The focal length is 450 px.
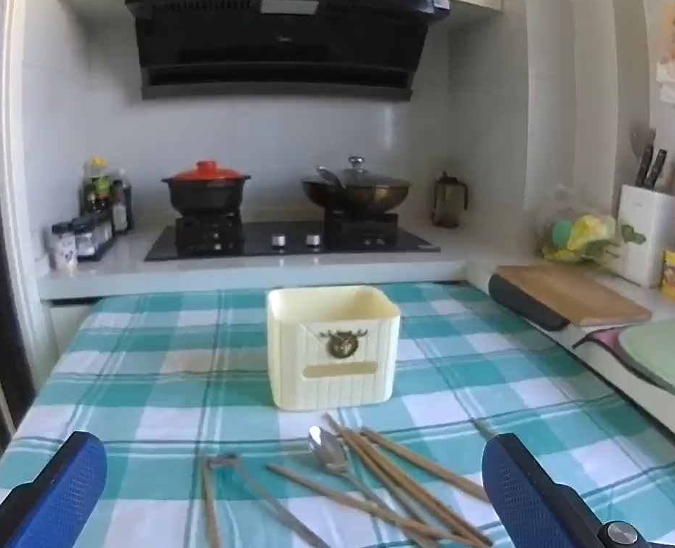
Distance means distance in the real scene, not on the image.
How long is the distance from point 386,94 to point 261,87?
16.26 inches

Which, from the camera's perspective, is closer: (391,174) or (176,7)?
(176,7)

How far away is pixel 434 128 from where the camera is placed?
1.581 metres

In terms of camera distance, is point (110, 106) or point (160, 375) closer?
point (160, 375)

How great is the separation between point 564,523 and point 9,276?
1014 millimetres

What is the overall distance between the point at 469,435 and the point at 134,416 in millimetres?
425

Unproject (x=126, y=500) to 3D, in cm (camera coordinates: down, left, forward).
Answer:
(22.6, 20.8, 37.2)

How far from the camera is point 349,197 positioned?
117.7cm

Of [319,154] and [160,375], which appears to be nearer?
[160,375]

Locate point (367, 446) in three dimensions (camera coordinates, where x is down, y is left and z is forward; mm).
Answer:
(196, -37, 487)

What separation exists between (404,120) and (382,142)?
120 millimetres

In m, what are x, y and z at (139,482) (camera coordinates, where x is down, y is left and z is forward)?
(0.218, 0.205, 0.401)

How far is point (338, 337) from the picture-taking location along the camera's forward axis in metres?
0.536

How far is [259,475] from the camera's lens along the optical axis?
17.18 inches

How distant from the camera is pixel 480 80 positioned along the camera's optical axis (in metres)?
1.336

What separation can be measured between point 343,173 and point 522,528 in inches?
48.46

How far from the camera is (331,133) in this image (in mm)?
1505

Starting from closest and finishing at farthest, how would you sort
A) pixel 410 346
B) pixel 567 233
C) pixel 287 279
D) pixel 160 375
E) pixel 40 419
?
1. pixel 40 419
2. pixel 160 375
3. pixel 410 346
4. pixel 287 279
5. pixel 567 233

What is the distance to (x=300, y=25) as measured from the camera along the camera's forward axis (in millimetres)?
1196

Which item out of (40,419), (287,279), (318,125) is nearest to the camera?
(40,419)

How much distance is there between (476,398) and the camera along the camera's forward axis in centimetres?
60.1

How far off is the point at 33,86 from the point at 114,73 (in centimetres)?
52.2

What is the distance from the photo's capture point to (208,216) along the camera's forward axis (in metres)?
1.173
